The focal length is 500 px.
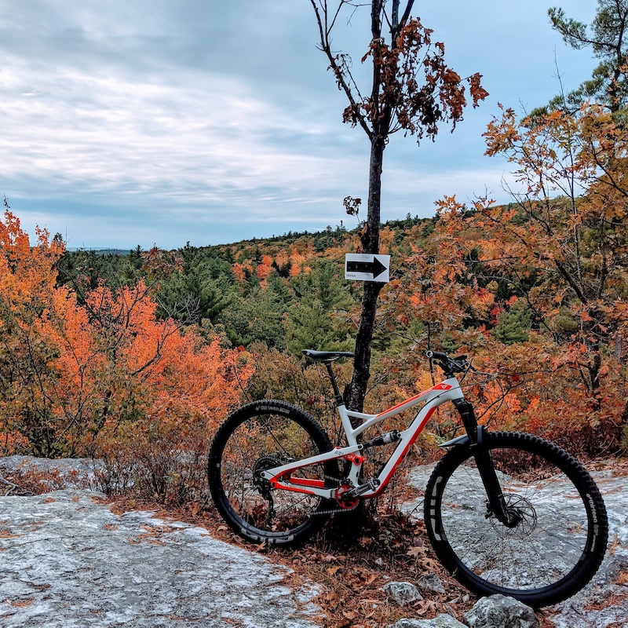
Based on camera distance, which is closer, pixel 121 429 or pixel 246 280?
pixel 121 429

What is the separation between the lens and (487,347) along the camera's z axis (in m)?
6.54

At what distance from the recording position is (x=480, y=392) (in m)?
9.16

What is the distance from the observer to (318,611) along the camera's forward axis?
264cm

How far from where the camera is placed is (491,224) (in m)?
7.63

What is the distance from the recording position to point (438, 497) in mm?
3053

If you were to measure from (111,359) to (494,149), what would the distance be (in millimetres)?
7794

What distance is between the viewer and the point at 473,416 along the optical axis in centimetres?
301

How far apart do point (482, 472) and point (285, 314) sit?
3256cm

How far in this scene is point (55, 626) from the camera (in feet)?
7.32

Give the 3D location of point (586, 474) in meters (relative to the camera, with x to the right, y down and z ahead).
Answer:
(1.50, 0.89, 2.75)

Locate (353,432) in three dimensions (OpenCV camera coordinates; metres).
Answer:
(0.27, 0.80, 3.33)

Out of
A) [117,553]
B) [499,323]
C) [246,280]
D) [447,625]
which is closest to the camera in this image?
[447,625]

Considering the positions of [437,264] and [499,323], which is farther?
[499,323]

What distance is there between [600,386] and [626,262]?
2.19 metres

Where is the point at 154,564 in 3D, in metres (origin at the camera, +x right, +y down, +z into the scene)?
(-0.94, 1.47, 2.93)

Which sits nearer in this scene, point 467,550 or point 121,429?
point 467,550

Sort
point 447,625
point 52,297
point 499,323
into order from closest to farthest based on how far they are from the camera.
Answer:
point 447,625 → point 52,297 → point 499,323

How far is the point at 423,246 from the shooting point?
8.70 m

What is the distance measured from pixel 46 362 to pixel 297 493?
23.9ft

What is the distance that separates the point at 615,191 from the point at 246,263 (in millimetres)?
67978

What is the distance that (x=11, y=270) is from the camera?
23656mm

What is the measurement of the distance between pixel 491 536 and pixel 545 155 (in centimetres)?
610
